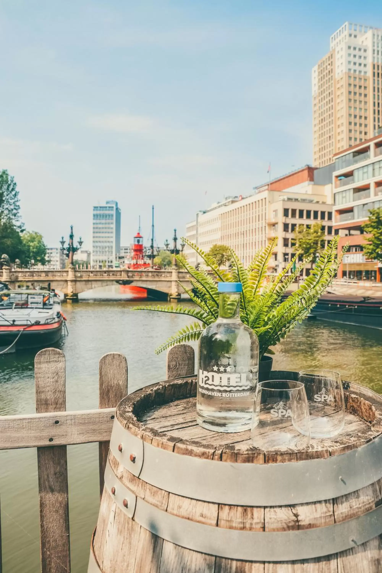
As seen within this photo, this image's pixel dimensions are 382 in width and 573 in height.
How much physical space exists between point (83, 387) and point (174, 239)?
41.1m

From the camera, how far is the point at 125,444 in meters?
1.51

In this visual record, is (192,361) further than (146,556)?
Yes

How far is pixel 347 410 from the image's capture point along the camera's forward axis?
74.0 inches

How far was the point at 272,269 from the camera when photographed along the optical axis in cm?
7175

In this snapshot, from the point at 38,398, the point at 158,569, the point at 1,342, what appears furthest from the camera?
the point at 1,342

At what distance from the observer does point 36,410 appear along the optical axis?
2.09 metres

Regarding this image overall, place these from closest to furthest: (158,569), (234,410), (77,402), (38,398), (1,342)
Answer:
(158,569), (234,410), (38,398), (77,402), (1,342)

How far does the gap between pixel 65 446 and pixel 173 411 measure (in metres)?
0.58

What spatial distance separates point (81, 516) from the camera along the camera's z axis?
17.8ft

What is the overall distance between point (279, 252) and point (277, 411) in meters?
70.0

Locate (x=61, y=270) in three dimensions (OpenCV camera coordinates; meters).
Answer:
(-14.04, -1.75, 49.28)

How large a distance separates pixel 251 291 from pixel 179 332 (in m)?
0.41

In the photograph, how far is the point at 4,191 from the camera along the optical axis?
191ft

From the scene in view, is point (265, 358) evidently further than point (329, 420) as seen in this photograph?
Yes

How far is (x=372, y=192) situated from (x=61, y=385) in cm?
5012

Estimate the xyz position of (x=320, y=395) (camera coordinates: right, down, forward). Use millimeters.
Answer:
(467, 392, 1639)

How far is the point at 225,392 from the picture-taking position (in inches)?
63.4

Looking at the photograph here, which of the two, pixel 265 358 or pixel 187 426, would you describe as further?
pixel 265 358

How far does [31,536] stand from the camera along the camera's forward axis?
5012 millimetres

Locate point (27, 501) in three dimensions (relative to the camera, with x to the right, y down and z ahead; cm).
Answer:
(-207, 274, 577)

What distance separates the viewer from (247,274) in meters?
2.31

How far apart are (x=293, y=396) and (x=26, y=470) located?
637cm
